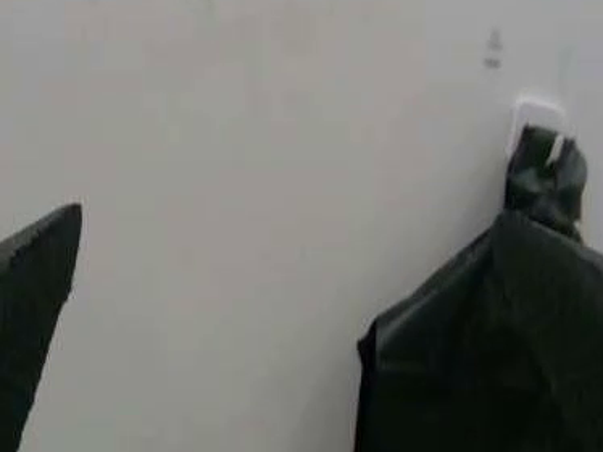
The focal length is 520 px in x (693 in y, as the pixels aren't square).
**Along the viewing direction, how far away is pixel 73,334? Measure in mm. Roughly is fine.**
459

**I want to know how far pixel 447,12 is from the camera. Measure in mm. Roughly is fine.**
508

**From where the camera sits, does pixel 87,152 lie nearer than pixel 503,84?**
yes

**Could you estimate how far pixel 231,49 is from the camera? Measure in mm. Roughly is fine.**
472

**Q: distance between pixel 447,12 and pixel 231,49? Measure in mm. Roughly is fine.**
204

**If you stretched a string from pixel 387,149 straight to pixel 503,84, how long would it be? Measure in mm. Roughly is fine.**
122

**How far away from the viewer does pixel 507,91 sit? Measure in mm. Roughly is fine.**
523

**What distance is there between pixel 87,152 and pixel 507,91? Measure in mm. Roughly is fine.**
395

